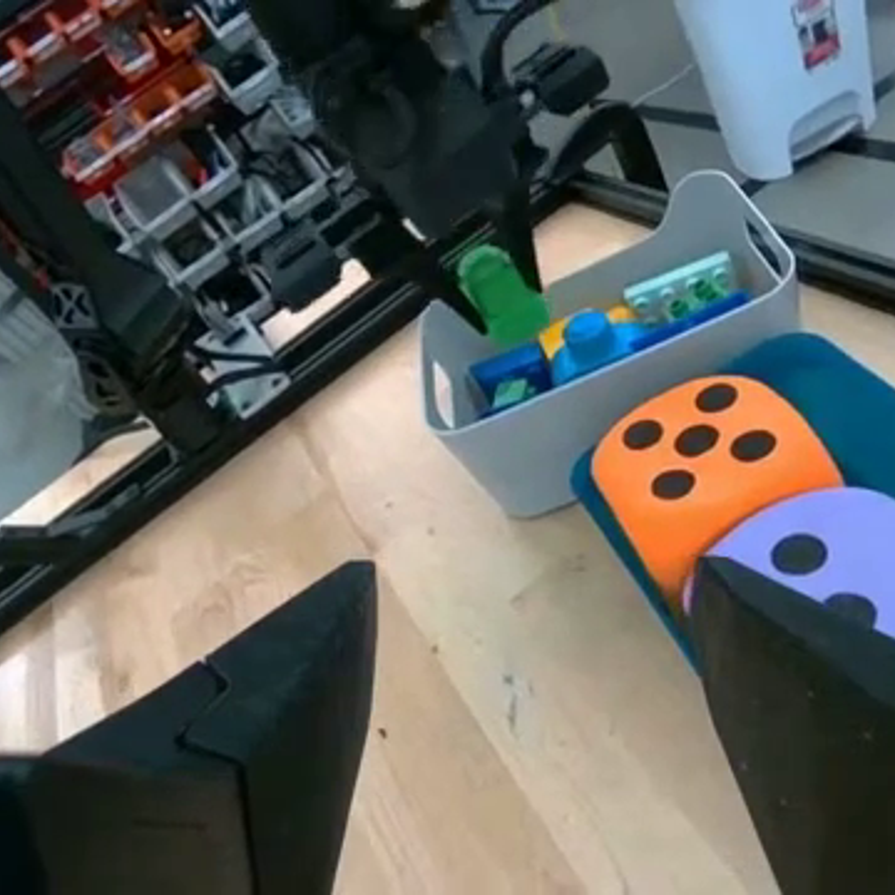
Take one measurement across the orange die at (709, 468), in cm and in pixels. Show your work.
Actual span: about 7.8 cm
Edges: (625, 530), (791, 408)
Apparent span = sqrt((791 - 625)^2 + (530 - 408)^2) = 206 px
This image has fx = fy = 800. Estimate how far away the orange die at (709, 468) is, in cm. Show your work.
Depth = focal length * actual span / apparent span = 800 * 7.8 / 206 = 30.3 cm
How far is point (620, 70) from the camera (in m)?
3.095
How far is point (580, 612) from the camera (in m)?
0.389
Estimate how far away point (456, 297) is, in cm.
40.4
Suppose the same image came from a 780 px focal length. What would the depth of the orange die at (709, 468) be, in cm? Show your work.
Depth = focal length * actual span / apparent span = 780 * 7.8 / 206 = 29.5 cm
